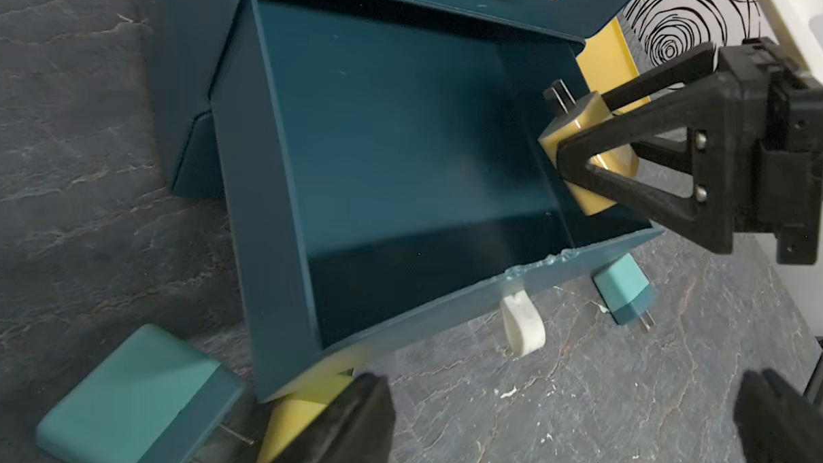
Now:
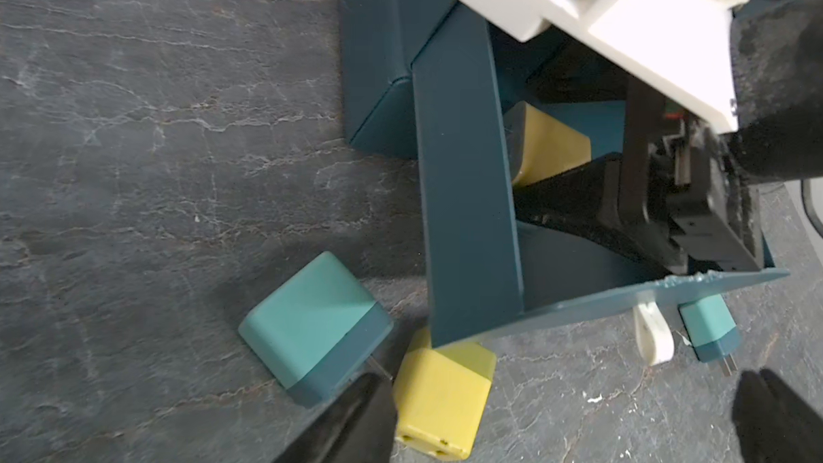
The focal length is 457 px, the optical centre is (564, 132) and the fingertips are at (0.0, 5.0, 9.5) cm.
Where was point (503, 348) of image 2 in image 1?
[398, 369]
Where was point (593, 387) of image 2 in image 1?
[505, 381]
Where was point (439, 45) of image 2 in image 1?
[229, 73]
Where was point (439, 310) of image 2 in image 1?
[259, 363]
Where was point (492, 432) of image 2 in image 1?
[393, 460]
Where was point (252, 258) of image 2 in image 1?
[52, 353]
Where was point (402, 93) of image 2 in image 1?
[208, 129]
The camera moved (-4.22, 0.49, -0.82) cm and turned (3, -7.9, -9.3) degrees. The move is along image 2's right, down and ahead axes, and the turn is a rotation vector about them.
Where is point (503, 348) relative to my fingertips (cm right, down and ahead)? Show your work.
In image 1: (398, 369)
Lens distortion: small
With the camera's turn undone = (398, 369) rotated by (-3, 7.9, 9.3) degrees = (426, 364)
Parallax in x = 426 − 503 = -77 px
Pixels from centre = 426 − 564 = -138 px
Depth = (focal length × move right − pixels from centre × move ahead) / parallax = (457 × (-4.22) − (-138) × (-0.82)) / (-77) = (-1928.54 − 113.16) / (-77) = -2041.7 / (-77) = 26.5 cm
Right of the camera ≈ -3.5 cm
Down from the camera ≈ 11.7 cm
From the fingertips = (right, down, depth) − fingertips = (-3.5, 11.7, 26.5) − (0.0, 5.0, 9.5) = (-3.5, 6.7, 17.0) cm
Between the fingers? no
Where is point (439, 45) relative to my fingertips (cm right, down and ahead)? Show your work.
In image 1: (229, 73)
Lens distortion: small
With the camera's turn undone = (229, 73) rotated by (-3, 7.9, 9.3) degrees = (330, 57)
Parallax in x = 330 − 439 = -109 px
Pixels from centre = 330 − 564 = -234 px
Depth = (focal length × move right − pixels from centre × move ahead) / parallax = (457 × (-4.22) − (-234) × (-0.82)) / (-109) = (-1928.54 − 191.88) / (-109) = -2120.42 / (-109) = 19.5 cm
Right of the camera ≈ -5.3 cm
Down from the camera ≈ -3.5 cm
From the fingertips = (right, down, depth) − fingertips = (-5.3, -3.5, 19.5) − (0.0, 5.0, 9.5) = (-5.3, -8.5, 10.0) cm
Between the fingers? no
